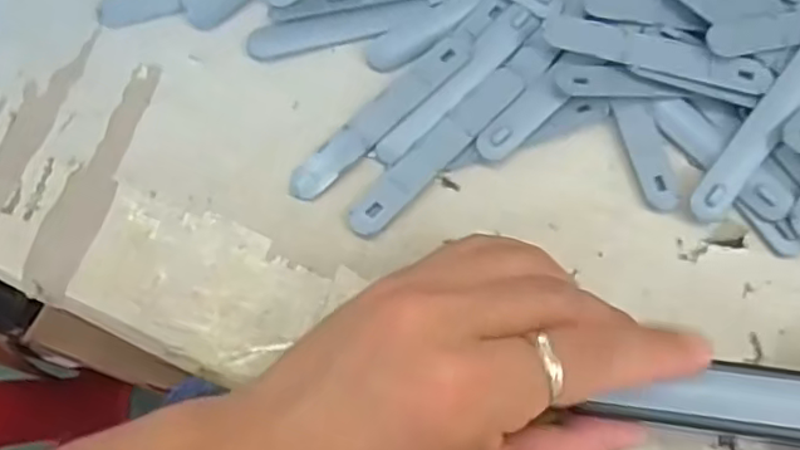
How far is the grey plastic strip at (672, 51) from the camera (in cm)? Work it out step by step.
Edges: (544, 26), (773, 82)
Real size: about 9.9 cm
Size in pixels = sqrt((773 - 544)^2 + (82 - 26)^2) = 236 px
Focal length: about 710 px
Distance = focal length * real size / size in pixels = 710 * 9.9 / 236 = 29.8 cm
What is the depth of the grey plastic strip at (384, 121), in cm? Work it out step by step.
Edges: (291, 194), (465, 38)
Real size: about 9.8 cm
Size in pixels = sqrt((465 - 291)^2 + (194 - 38)^2) = 234 px
Distance = focal length * real size / size in pixels = 710 * 9.8 / 234 = 29.7 cm
